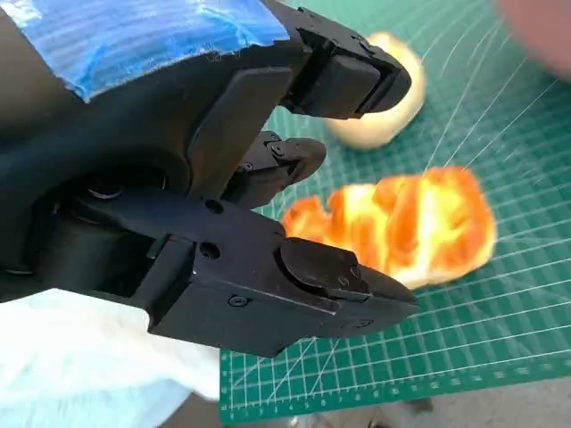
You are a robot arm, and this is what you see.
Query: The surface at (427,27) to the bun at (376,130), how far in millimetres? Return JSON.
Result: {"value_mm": 129}
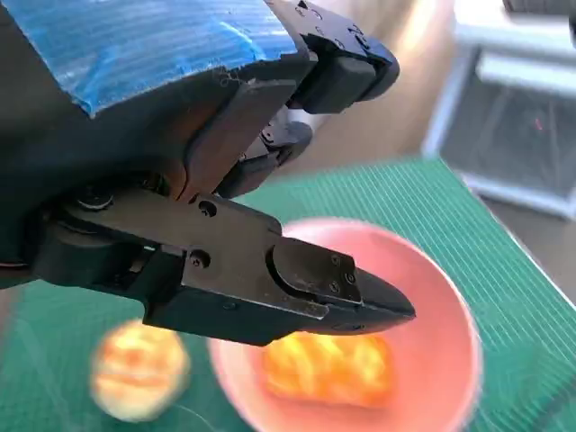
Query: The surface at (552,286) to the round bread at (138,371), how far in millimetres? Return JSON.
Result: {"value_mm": 441}
